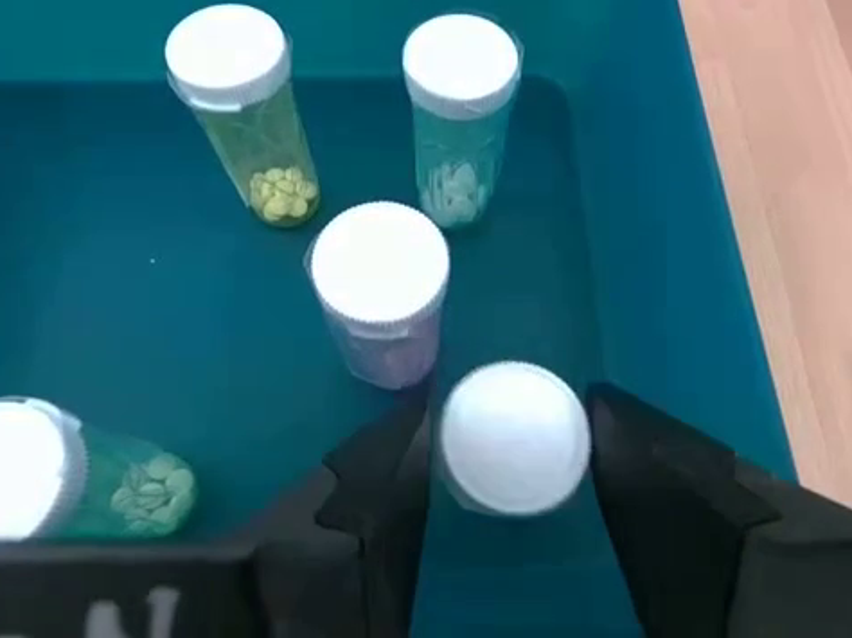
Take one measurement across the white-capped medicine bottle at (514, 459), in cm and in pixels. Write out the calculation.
Actual size ≈ 2.7 cm
Endpoints: (514, 362), (514, 516)
Apparent size = 516 - 362 = 154 px
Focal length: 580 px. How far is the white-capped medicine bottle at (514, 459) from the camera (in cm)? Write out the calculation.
Depth = focal length * actual size / apparent size = 580 * 2.7 / 154 = 10.2 cm
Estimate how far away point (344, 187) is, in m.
0.205
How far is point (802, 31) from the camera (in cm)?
24.1
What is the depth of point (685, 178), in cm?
14.1
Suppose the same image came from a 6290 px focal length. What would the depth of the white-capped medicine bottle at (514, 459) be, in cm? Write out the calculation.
Depth = focal length * actual size / apparent size = 6290 * 2.7 / 154 = 110.3 cm
